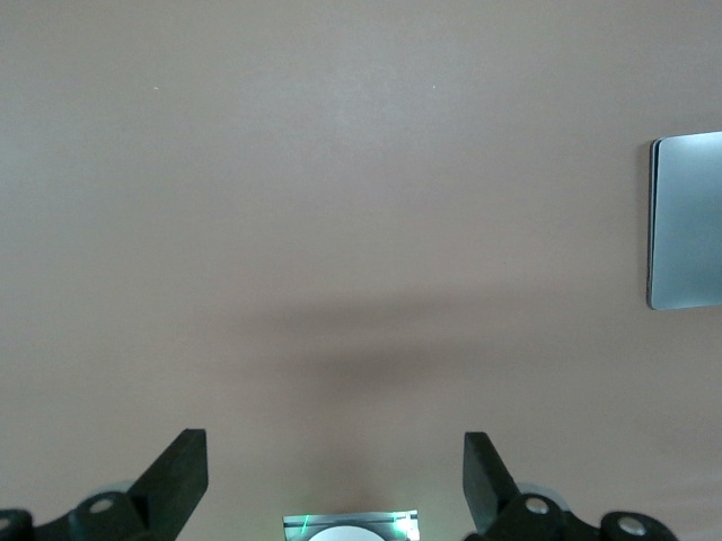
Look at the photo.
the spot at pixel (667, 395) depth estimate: 57.4 cm
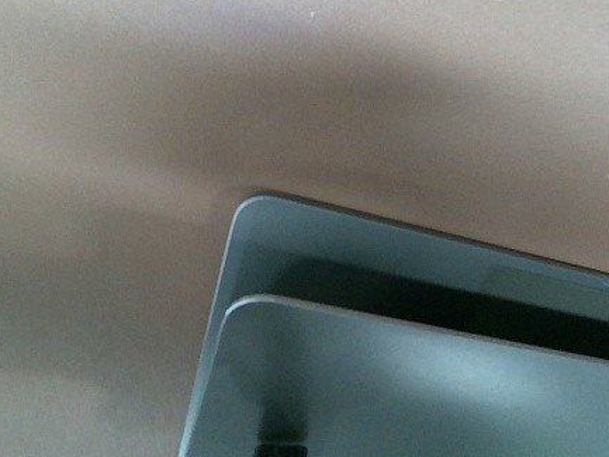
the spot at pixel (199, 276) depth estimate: 17.9 cm
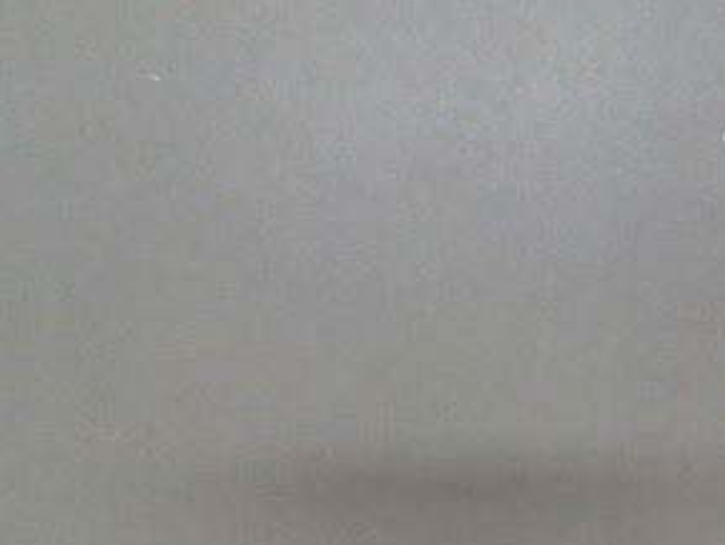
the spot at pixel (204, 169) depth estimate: 59.1 cm
